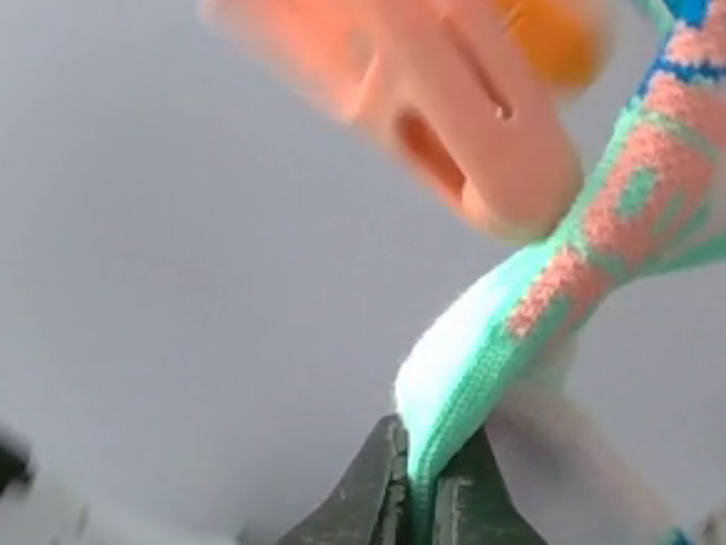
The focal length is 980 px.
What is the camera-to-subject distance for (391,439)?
130mm

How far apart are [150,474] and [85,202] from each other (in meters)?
0.191

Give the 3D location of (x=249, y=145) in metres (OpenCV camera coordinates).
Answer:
(-0.059, -0.067, 0.536)

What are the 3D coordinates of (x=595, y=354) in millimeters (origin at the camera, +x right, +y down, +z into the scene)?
(137, 48, 566)

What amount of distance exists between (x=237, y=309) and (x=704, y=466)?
1.003 ft

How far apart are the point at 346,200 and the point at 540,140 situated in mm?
408

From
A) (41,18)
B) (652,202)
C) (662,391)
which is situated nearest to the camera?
(652,202)

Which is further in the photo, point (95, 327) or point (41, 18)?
point (95, 327)

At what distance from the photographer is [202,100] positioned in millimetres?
530

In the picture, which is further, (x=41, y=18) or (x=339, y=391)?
(x=339, y=391)

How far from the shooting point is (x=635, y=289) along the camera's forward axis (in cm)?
54.1

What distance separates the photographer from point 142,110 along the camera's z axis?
1.767ft

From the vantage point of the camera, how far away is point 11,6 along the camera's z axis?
520 mm

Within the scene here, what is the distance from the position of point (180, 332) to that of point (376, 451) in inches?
19.01

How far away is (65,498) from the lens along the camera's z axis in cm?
45.4

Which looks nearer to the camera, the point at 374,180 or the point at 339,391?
the point at 374,180

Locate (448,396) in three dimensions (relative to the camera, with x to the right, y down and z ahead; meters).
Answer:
(0.011, 0.016, 0.123)

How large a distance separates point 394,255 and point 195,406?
0.168m

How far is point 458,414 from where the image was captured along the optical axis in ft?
0.401

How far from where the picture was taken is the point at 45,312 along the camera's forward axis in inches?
23.81

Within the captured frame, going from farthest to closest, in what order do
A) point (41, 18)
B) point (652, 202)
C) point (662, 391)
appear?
point (662, 391) > point (41, 18) > point (652, 202)

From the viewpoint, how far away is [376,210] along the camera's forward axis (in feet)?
1.772

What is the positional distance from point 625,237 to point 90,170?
0.473m
